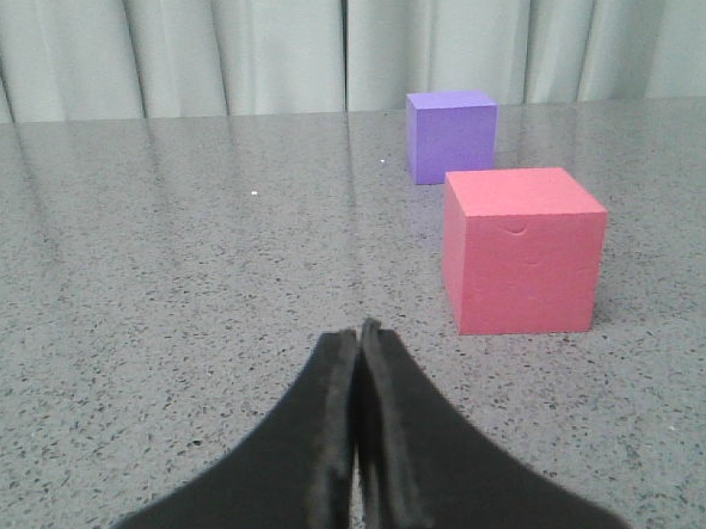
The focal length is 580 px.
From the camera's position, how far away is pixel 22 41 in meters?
0.647

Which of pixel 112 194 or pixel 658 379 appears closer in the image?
pixel 658 379

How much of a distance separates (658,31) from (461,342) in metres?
0.601

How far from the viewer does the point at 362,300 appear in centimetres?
30.2

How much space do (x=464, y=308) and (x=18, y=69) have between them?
2.076 feet

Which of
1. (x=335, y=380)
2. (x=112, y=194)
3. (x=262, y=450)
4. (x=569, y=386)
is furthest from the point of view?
(x=112, y=194)

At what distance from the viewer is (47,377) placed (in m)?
0.256

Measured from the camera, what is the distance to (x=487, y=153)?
44.3 cm

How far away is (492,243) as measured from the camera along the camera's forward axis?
0.249 m

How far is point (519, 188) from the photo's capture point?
0.888 feet

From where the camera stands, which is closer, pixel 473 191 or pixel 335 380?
pixel 335 380

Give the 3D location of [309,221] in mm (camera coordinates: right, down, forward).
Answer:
(-29, -29, 399)

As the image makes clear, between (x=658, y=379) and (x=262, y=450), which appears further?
(x=658, y=379)

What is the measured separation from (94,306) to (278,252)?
105 millimetres

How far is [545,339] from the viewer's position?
266 millimetres

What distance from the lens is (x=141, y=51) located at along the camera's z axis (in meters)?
0.664

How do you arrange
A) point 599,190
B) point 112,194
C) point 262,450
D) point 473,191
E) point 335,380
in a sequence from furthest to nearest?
point 112,194, point 599,190, point 473,191, point 335,380, point 262,450

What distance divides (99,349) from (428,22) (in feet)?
1.772

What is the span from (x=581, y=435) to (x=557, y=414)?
1.2cm

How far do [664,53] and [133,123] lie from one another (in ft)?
2.063

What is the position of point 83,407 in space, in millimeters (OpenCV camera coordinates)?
(-107, 56, 238)

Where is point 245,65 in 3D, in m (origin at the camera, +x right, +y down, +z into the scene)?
(-0.126, -0.233, 0.677)

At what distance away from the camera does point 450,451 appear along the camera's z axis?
7.5cm
